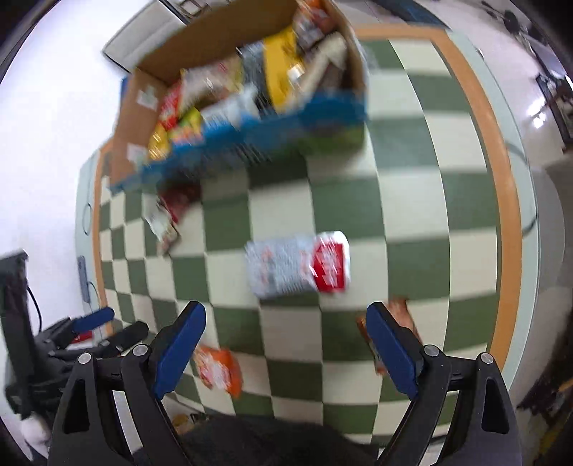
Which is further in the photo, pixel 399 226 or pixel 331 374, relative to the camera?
pixel 331 374

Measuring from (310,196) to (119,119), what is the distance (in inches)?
12.25

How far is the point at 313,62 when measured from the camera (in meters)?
0.154

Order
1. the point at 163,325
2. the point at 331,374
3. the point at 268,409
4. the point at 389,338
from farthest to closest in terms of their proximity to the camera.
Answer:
the point at 163,325
the point at 268,409
the point at 331,374
the point at 389,338

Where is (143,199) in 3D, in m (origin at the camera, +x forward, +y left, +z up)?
(0.342, 0.260, 0.081)

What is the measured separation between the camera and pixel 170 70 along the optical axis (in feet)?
0.883

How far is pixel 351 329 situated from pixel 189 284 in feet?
0.764

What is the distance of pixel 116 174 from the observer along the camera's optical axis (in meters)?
0.232

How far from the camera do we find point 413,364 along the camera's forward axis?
2.39 inches

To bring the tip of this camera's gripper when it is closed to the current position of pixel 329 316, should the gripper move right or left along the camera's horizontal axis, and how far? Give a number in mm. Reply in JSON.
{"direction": "right", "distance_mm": 50}

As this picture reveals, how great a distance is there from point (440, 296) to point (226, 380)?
0.279 metres

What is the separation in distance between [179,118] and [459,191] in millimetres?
388

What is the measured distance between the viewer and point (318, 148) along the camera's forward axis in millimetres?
228

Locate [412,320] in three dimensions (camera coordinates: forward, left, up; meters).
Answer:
(0.201, -0.139, -0.084)

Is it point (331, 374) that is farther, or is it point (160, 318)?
point (160, 318)

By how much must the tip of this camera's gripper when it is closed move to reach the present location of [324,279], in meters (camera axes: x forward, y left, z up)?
(0.105, -0.042, -0.002)

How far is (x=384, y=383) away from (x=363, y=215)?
8.12 inches

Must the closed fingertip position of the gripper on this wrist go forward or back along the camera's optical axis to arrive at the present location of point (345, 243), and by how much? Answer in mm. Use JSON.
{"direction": "forward", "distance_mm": 99}

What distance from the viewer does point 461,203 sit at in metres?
0.181

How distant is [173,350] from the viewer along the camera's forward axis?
0.072m

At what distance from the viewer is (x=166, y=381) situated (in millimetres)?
61

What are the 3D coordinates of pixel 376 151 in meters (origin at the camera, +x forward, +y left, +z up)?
(0.213, -0.101, 0.100)

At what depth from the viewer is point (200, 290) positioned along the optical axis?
29.6 cm

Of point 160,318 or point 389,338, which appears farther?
point 160,318

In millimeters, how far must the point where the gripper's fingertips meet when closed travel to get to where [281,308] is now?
133

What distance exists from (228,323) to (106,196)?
439 millimetres

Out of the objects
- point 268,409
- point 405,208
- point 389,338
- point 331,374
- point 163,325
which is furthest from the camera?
point 163,325
